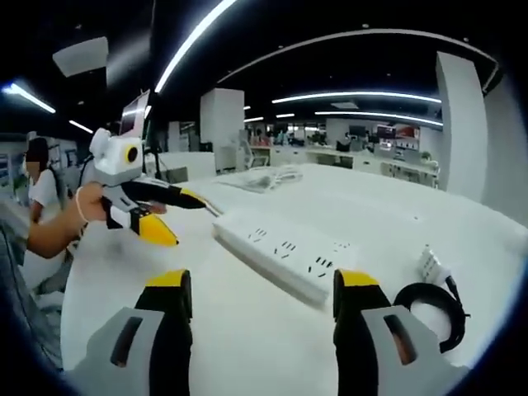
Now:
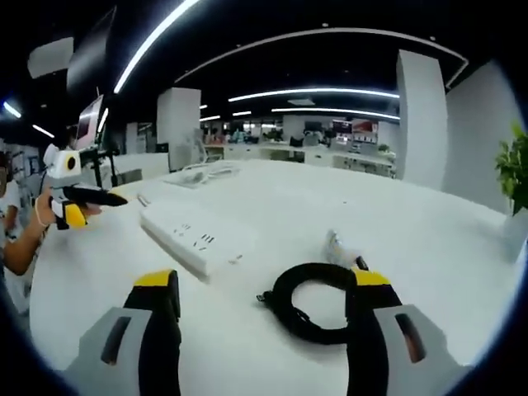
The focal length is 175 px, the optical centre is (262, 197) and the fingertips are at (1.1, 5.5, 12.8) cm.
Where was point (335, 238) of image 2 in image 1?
[433, 259]
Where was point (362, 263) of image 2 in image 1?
[452, 282]
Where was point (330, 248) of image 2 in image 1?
[427, 268]
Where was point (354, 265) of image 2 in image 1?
[444, 283]
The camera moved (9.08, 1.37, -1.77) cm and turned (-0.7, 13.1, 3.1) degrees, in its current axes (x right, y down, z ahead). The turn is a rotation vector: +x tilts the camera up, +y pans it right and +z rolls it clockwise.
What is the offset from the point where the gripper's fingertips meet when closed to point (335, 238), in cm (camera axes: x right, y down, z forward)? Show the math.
Match in image 1: (433, 259)
Lens distortion: too large to triangulate
Depth ≈ 17.8 cm
Right of the camera ≈ 8.0 cm
Down from the camera ≈ 4.6 cm
Offset = (right, down, depth) − fingertips = (8.0, 4.6, 17.8) − (1.1, 5.5, 12.8) = (6.9, -0.9, 5.0) cm
Between the fingers? no
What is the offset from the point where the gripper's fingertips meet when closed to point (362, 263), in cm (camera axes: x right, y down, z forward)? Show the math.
Match in image 1: (452, 282)
Lens distortion: too large to triangulate
Depth ≈ 15.1 cm
Right of the camera ≈ 10.4 cm
Down from the camera ≈ 6.9 cm
Offset = (right, down, depth) − fingertips = (10.4, 6.9, 15.1) − (1.1, 5.5, 12.8) = (9.3, 1.4, 2.3) cm
Between the fingers? no
